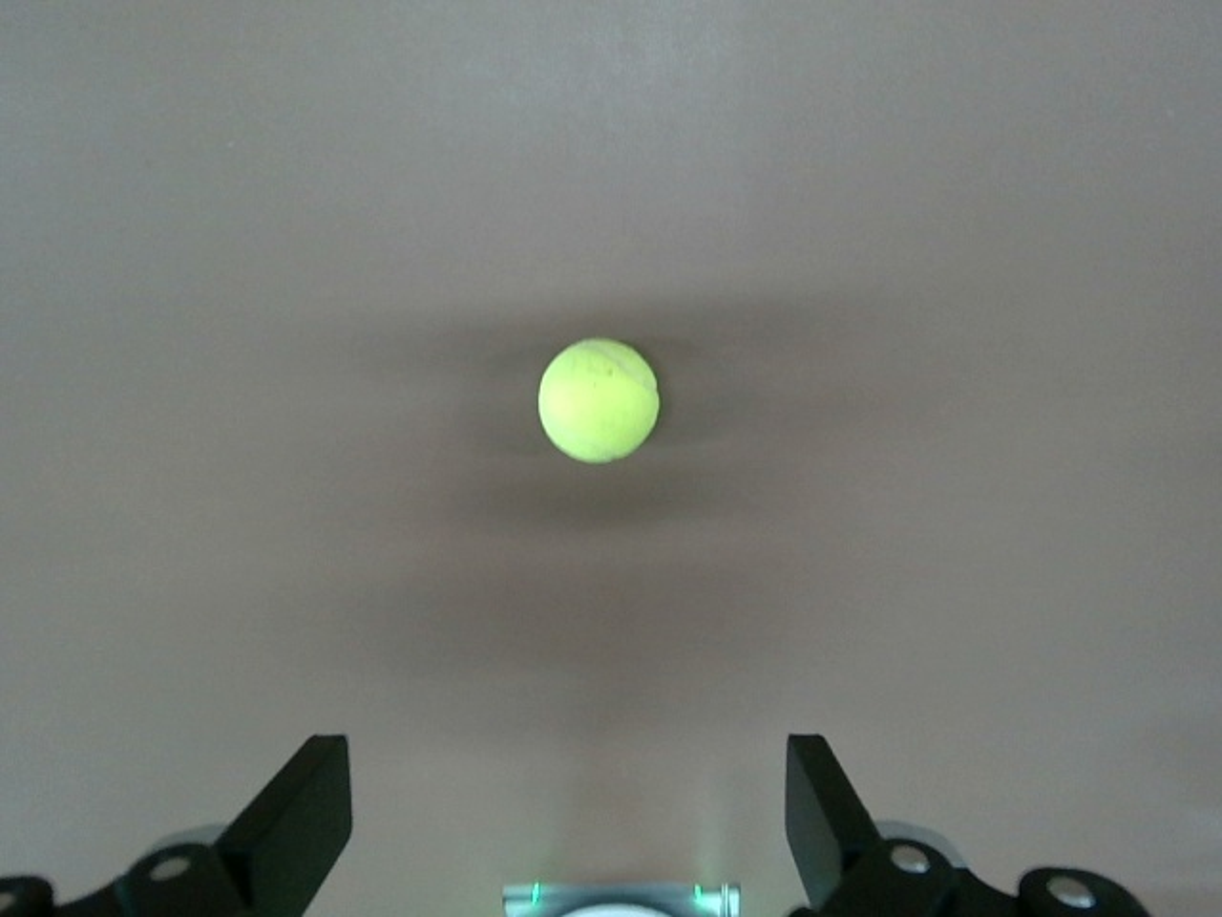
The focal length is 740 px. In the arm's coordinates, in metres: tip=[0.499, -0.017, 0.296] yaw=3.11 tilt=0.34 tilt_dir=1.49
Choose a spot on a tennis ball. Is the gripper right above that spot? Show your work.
Tennis ball: pixel (600, 402)
Going straight down, the gripper lands at: (602, 396)
Offset right in the picture ≈ -0.001 m
Offset up in the picture ≈ -0.003 m
Picture right, in the arm's axes = (cos(yaw), sin(yaw)) = (cos(3.11), sin(3.11)) = (-1.000, 0.032)
Picture up, in the arm's axes = (-sin(yaw), cos(yaw)) = (-0.032, -1.000)
Move = offset right × picture right + offset up × picture up = -0.001 × (-1.000, 0.032) + (-0.003) × (-0.032, -1.000) = (0.001, 0.003) m
New position = tip + move = (0.499, -0.017) + (0.001, 0.003) = (0.500, -0.014) m
Length of the move = √(0.001² + 0.003²) = 0.003 m
Lined up (within 0.02 m)? 0.003 < 0.02, so yes
